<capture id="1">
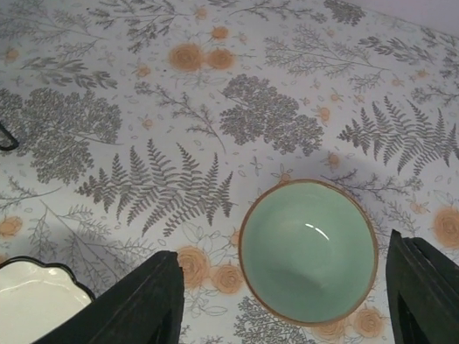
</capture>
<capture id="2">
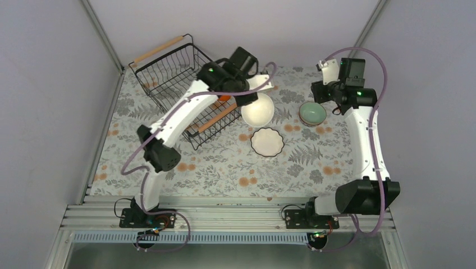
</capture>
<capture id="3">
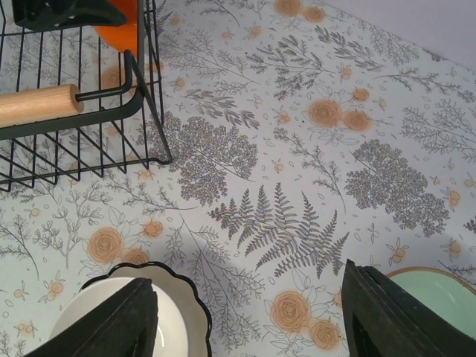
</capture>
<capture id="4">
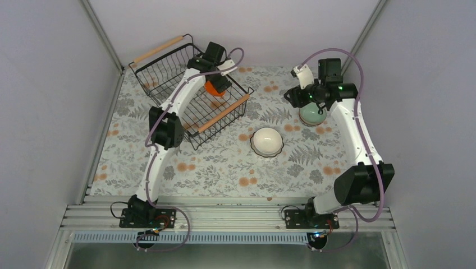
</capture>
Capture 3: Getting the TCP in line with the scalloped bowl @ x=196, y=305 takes 4.7 cm to the left and 15.7 cm down.
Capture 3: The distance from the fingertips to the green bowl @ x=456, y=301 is 26.6 cm.
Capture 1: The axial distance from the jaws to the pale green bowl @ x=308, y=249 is 20.7 cm.
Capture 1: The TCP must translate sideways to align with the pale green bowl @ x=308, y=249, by 2.4 cm to the right.
